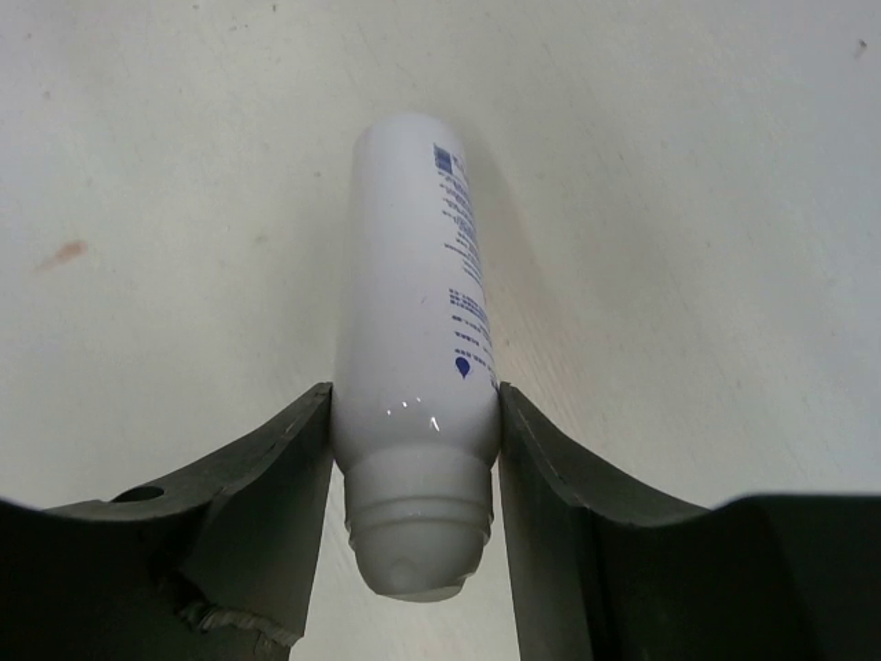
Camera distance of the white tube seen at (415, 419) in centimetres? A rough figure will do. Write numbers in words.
Twelve centimetres
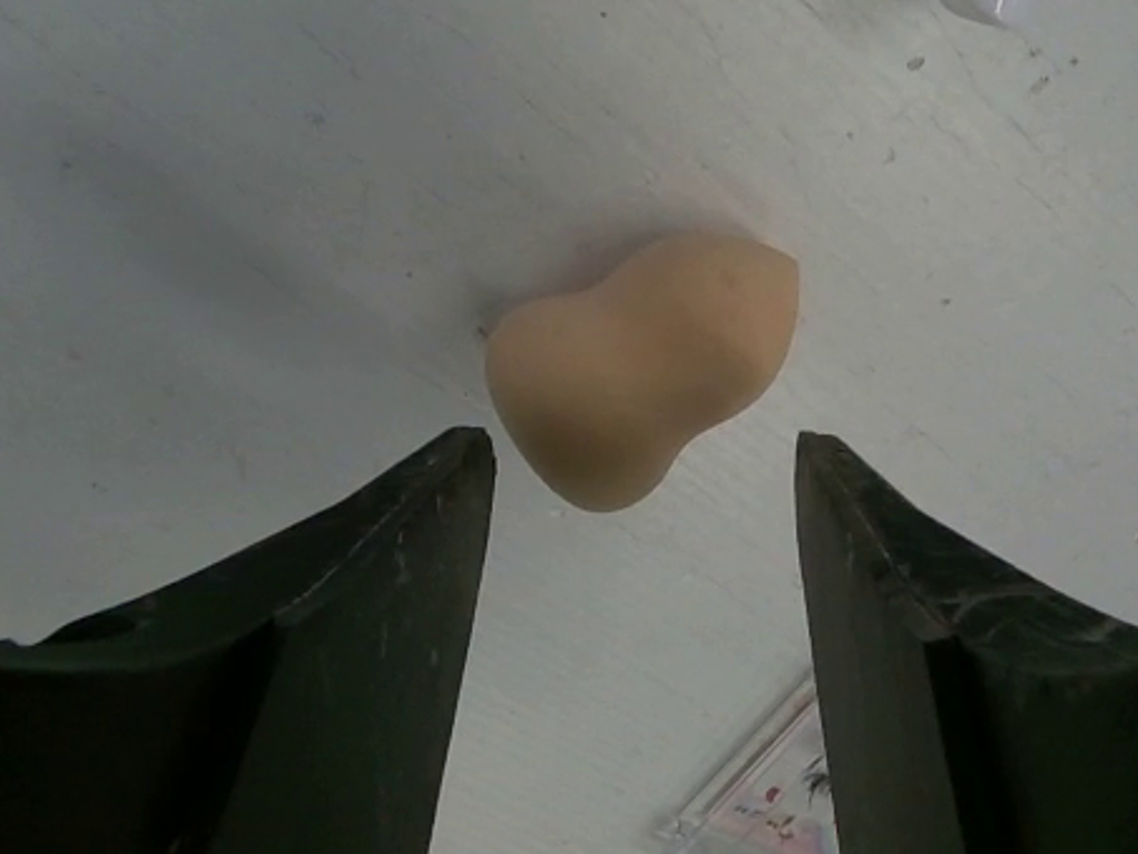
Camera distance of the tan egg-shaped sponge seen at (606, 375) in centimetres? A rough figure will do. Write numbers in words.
Fifteen centimetres
